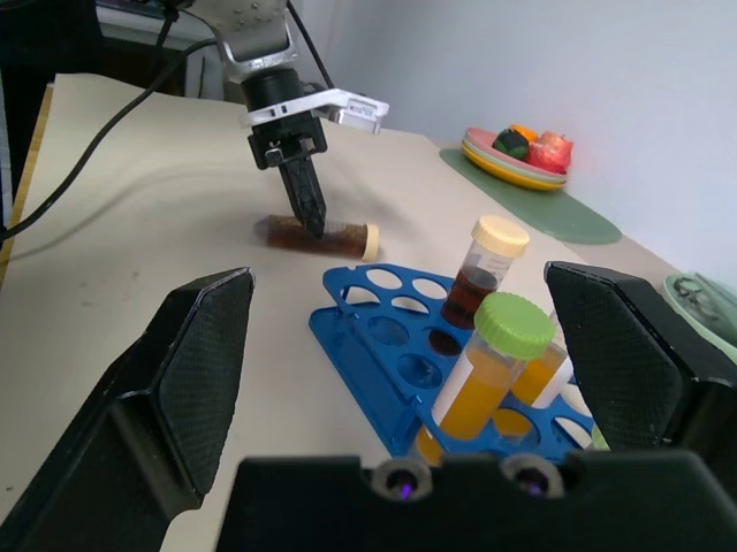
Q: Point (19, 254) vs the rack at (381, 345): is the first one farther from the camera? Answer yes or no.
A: yes
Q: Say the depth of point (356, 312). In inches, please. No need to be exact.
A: about 11in
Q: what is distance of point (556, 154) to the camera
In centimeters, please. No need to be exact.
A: about 75cm
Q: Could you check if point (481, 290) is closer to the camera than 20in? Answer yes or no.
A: yes
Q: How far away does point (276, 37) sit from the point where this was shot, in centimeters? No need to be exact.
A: about 33cm
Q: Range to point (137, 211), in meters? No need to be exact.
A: about 0.39m
